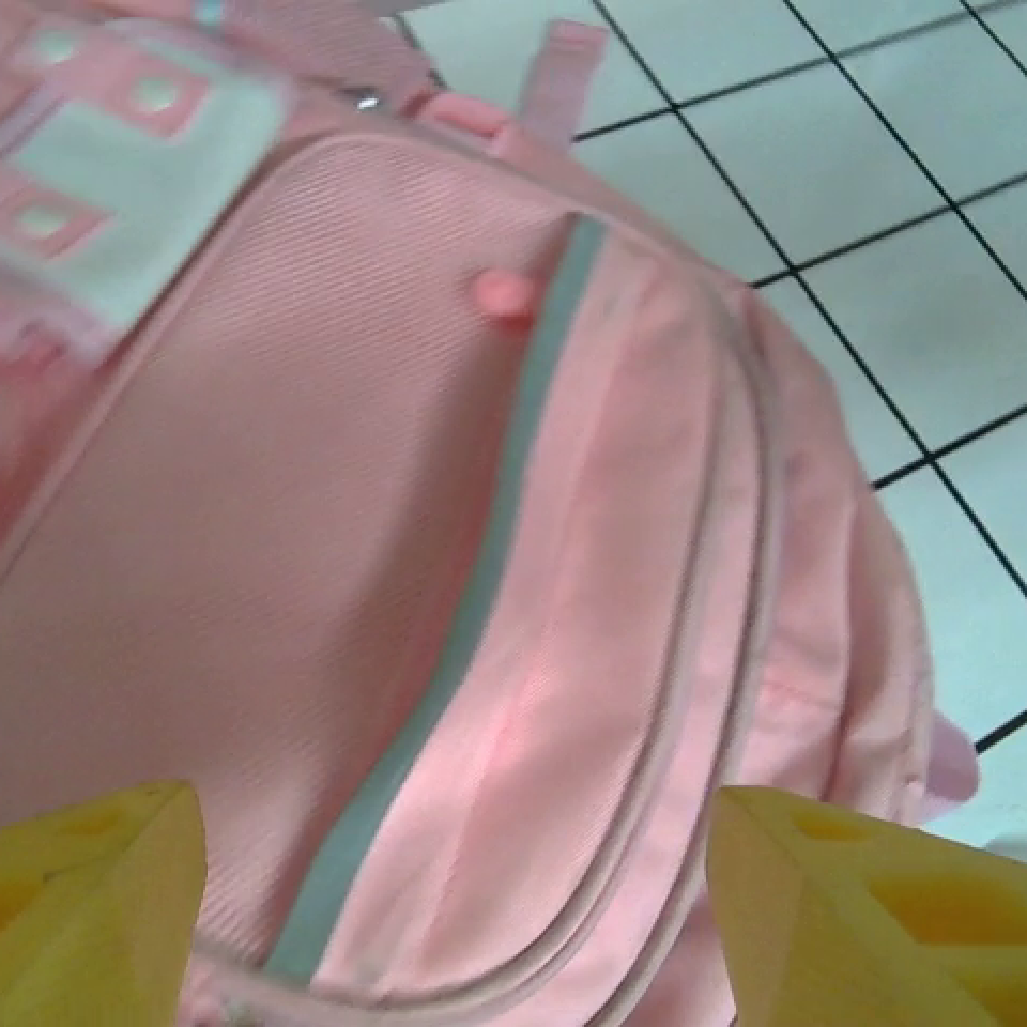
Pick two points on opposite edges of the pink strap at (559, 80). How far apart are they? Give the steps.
Real size ~ 2.7 cm
Edge pixels: (532, 71), (587, 90)
Apparent size = sqrt((587 - 532)**2 + (90 - 71)**2) = 58 px
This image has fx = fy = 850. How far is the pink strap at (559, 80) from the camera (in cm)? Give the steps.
Distance from the camera = focal length * real size / apparent size = 850 * 2.7 / 58 = 39.6 cm
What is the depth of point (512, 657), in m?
0.188
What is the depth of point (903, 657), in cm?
23.0
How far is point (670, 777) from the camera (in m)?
0.197
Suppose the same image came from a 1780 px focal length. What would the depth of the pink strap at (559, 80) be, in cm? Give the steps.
Distance from the camera = focal length * real size / apparent size = 1780 * 2.7 / 58 = 82.9 cm
